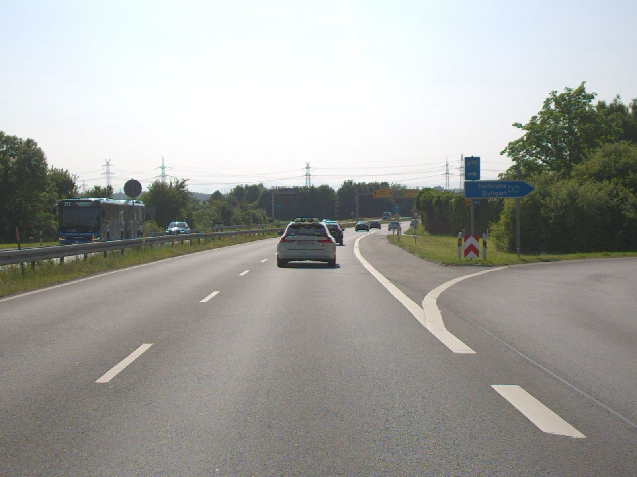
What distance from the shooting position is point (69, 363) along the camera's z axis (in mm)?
14269

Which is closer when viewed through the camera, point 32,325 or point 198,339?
point 198,339

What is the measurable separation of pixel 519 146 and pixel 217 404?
6644cm

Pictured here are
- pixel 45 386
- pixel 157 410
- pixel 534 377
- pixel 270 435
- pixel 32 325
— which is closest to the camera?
pixel 270 435

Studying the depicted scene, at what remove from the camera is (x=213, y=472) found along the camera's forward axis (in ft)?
27.0

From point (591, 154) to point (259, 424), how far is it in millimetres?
65184

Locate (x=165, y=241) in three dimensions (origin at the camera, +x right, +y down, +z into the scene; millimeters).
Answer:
(-6423, 127, 57134)

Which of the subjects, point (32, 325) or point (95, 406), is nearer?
point (95, 406)

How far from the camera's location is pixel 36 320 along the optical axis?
65.3ft

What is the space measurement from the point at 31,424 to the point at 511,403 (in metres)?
3.97

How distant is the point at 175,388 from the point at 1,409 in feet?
5.76

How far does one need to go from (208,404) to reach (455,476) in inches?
134

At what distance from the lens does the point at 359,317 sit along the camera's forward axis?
20.9 m

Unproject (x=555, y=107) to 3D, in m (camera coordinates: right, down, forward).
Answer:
(13.26, -7.31, 76.34)

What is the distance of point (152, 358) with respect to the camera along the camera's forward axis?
1485 cm

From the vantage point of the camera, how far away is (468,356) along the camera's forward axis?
15281mm

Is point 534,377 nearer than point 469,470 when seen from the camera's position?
No

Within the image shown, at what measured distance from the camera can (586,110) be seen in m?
74.1

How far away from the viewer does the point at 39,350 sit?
50.7 feet

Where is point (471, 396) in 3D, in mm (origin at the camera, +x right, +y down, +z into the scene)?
(1316, 1358, 11753)

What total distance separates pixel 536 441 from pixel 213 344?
7.61m

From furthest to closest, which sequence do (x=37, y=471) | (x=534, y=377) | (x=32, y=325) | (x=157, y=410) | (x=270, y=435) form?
(x=32, y=325), (x=534, y=377), (x=157, y=410), (x=270, y=435), (x=37, y=471)

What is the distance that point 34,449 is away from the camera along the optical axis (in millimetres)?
9016
